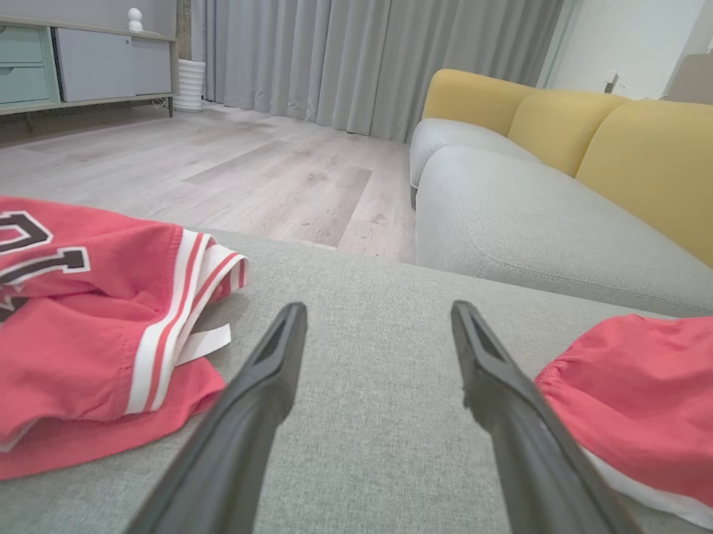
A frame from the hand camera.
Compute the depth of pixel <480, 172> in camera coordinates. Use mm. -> It's roughly 1033 mm from the lens.
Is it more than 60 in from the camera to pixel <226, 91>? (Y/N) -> Y
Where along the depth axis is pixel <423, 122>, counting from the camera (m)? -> Pixel <423, 122> sits about 2.336 m away.
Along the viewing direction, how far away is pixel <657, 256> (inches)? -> Maybe 25.4 in.
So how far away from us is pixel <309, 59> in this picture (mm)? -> It's roughly 3368 mm from the lens.
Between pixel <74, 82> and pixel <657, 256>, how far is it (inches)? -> They're about 94.0 in apart.
